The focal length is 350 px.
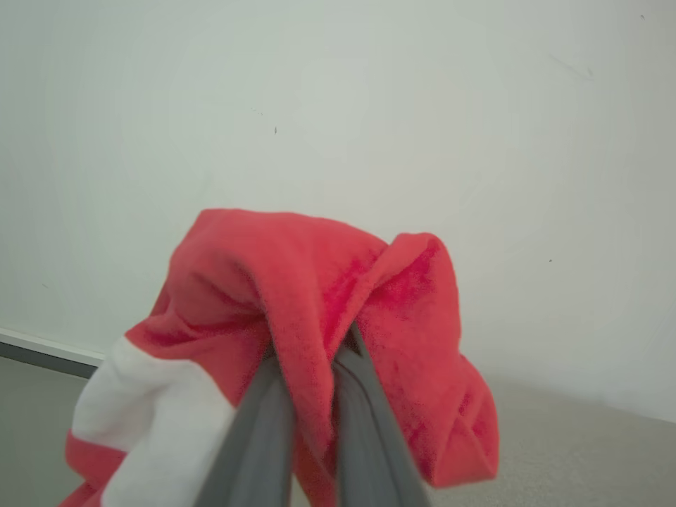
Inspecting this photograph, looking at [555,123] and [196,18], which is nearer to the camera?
[196,18]

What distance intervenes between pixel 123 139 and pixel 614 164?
0.806 metres

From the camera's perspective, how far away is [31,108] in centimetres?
49.8

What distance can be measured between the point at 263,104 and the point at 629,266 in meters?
0.728

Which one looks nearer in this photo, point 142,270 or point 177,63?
point 177,63

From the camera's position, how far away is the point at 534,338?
695 mm

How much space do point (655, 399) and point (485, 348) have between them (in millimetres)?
491

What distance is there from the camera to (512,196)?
59.8 cm

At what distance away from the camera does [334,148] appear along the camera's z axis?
0.553m

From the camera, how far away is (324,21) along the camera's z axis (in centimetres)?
49.7

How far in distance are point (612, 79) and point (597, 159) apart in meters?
0.121

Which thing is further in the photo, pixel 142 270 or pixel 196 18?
pixel 142 270

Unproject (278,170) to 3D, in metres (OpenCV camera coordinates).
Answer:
(-0.098, -0.134, 0.556)

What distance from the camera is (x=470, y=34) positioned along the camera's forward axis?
1.675 ft

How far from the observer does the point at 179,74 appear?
1.652 feet

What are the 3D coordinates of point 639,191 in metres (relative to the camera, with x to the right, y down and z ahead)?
(0.529, -0.109, 0.611)

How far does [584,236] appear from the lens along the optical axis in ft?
2.071
